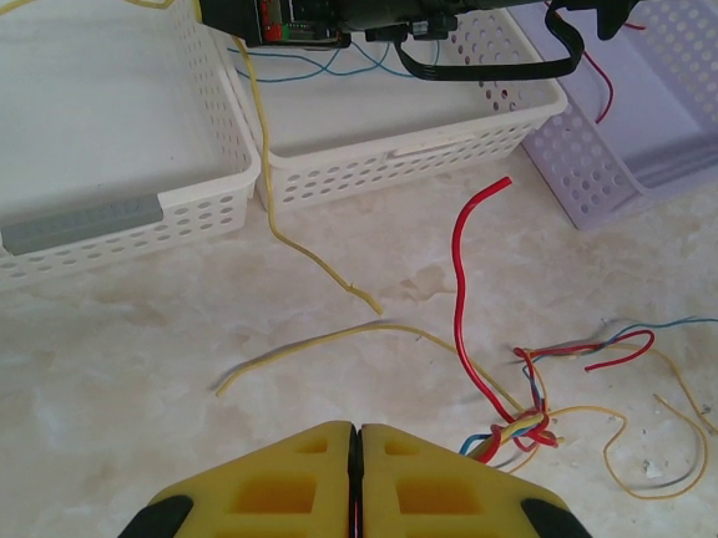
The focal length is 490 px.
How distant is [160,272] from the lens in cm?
34.3

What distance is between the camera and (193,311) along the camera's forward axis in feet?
1.10

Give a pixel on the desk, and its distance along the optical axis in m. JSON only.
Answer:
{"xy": [112, 339], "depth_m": 0.317}

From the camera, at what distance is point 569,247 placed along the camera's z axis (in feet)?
1.42

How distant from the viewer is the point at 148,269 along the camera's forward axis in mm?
342

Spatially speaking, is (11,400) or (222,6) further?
(11,400)

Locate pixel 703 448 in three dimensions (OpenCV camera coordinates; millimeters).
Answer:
(267, 140, 379)

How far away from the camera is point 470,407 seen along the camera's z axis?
13.86 inches

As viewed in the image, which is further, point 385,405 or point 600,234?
point 600,234

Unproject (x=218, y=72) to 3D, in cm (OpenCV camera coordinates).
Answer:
(-9.3, -13.0, 32.2)

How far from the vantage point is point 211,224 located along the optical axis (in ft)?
1.12

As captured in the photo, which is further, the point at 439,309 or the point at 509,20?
the point at 509,20

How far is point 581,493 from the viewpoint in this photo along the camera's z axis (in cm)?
34.3

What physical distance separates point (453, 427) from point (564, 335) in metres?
0.12

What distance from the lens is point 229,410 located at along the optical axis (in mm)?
315

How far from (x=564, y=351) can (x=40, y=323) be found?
0.38m

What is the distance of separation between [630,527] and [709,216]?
0.32 metres

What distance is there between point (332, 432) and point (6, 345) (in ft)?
1.01
